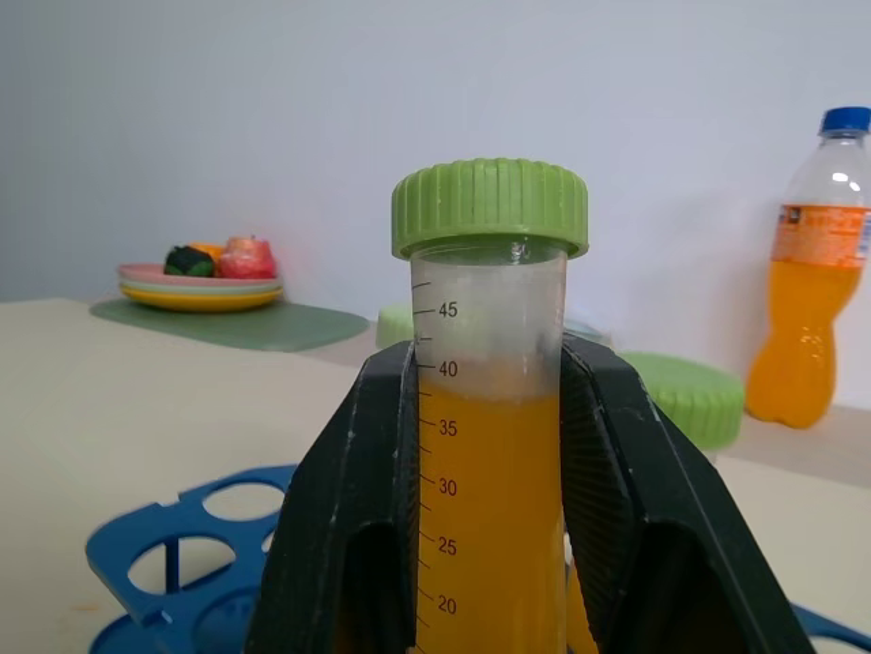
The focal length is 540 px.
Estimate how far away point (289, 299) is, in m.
0.735
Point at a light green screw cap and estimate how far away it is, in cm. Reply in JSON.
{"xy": [479, 196], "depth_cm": 8.1}
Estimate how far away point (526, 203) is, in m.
0.081
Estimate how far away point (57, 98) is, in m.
0.847
